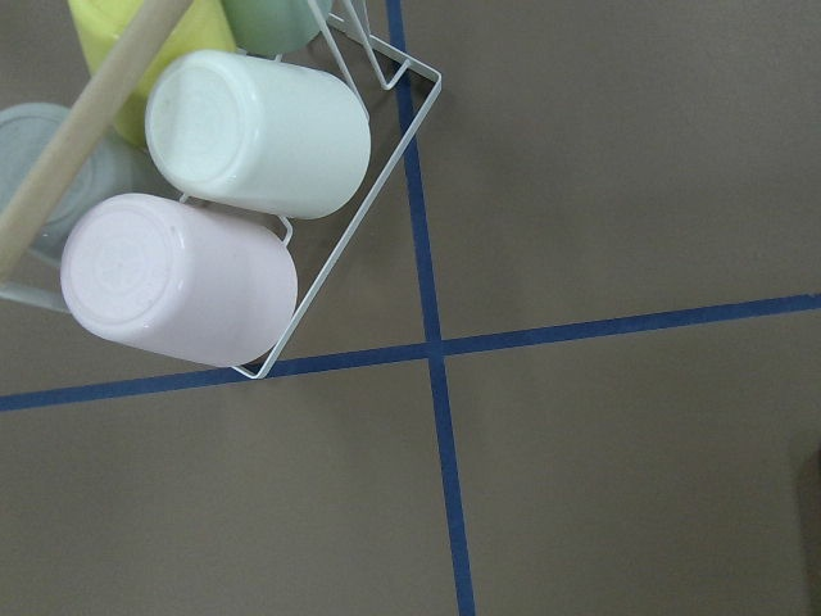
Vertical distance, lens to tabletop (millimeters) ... 378
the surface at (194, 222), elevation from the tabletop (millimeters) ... 156
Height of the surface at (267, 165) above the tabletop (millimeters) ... 149
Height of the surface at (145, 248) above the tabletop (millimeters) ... 163
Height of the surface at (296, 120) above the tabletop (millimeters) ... 146
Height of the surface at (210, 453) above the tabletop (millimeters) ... 0
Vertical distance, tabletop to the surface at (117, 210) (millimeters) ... 162
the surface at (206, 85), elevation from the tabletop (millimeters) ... 162
